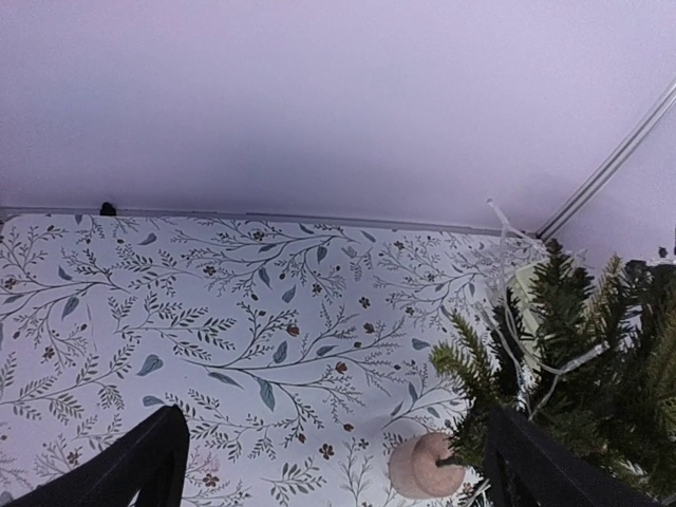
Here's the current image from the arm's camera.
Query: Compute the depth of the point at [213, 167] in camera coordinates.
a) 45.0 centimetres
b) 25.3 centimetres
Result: a
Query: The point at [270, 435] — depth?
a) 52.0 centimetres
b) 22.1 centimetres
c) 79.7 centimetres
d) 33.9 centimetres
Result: d
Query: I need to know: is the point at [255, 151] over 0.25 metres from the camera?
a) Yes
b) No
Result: a
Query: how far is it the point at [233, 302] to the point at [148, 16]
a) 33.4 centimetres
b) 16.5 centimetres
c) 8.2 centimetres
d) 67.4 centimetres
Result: a
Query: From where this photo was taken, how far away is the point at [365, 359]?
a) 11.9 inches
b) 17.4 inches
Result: b
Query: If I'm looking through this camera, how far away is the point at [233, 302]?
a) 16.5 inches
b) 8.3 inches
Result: a
